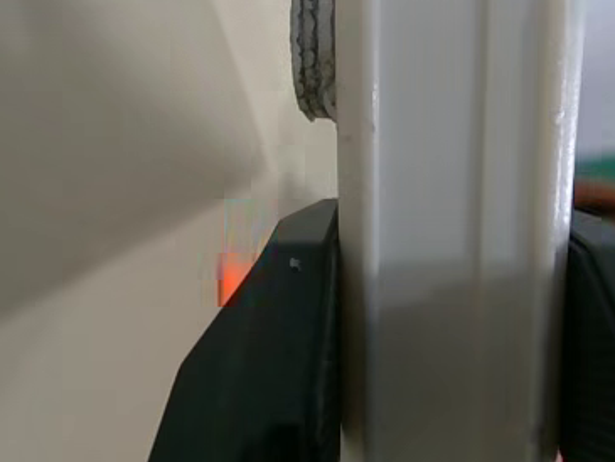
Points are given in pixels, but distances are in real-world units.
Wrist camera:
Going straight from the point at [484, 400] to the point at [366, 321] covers 1.6 cm.
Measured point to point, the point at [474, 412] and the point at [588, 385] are 1.4 cm apart.
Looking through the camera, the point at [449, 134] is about 7.1 cm away.
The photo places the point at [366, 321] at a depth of 7.6 cm.
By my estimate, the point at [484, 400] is 7.6 cm from the camera.
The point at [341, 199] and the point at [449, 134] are 1.4 cm apart.
